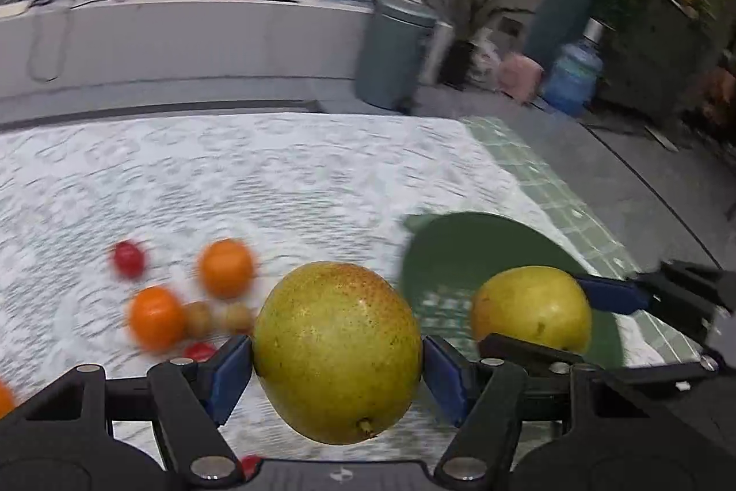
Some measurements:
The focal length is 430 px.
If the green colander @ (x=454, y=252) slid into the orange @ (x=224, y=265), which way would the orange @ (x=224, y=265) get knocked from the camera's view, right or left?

left

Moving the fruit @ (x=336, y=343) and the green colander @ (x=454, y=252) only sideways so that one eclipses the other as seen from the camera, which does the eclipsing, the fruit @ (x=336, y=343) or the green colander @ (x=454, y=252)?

the fruit

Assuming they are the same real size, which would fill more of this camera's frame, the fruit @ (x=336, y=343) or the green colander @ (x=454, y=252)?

the fruit

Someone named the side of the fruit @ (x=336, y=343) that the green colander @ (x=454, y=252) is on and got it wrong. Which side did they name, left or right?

left

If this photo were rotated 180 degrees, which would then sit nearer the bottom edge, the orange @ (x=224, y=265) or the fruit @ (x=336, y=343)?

the orange

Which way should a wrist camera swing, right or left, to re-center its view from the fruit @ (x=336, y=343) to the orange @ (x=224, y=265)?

left

